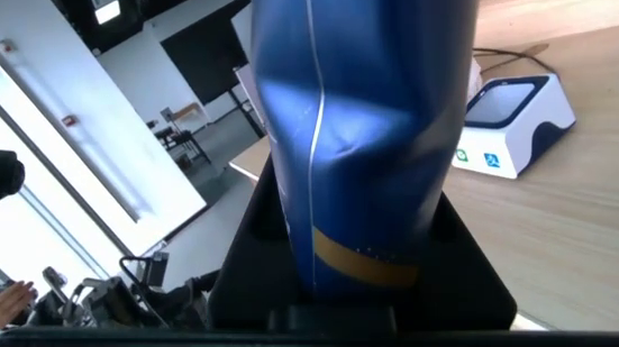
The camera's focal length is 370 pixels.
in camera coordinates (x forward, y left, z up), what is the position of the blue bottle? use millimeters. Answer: (44, -6, 17)
